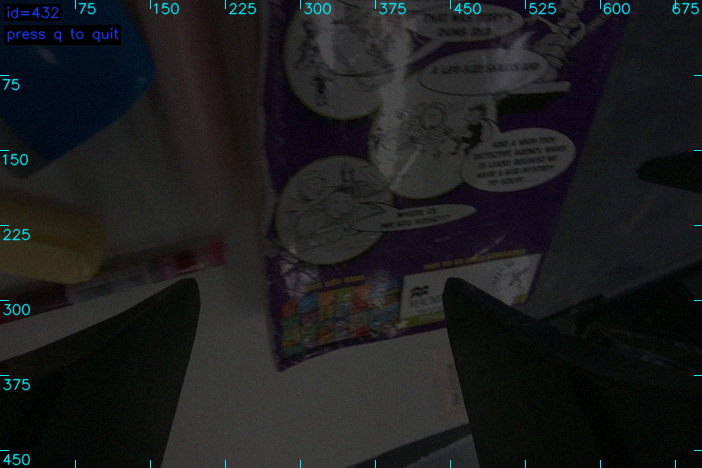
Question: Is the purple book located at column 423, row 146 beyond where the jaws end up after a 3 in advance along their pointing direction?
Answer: no

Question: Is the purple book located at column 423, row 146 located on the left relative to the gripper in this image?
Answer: no

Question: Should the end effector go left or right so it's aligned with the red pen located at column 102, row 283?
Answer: left

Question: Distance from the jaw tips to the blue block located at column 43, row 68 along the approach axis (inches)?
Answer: ~0.8 in

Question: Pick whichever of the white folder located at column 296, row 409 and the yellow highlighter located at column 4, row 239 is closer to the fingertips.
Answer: the yellow highlighter

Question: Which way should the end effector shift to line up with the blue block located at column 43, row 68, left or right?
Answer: left

